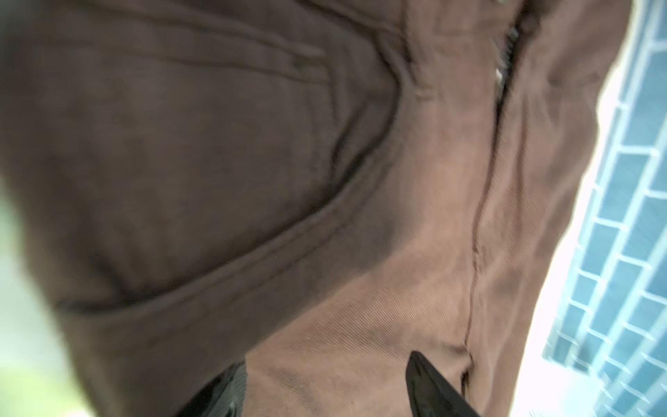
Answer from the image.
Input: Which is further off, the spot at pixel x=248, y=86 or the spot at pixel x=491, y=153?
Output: For the spot at pixel x=248, y=86 versus the spot at pixel x=491, y=153, the deeper object is the spot at pixel x=491, y=153.
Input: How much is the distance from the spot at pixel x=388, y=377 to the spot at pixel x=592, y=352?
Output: Measured point to point, the spot at pixel x=388, y=377 and the spot at pixel x=592, y=352 are 71.3 cm apart.
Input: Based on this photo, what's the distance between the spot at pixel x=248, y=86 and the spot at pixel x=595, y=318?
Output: The spot at pixel x=595, y=318 lies at a distance from the spot at pixel x=248, y=86 of about 76.8 cm.
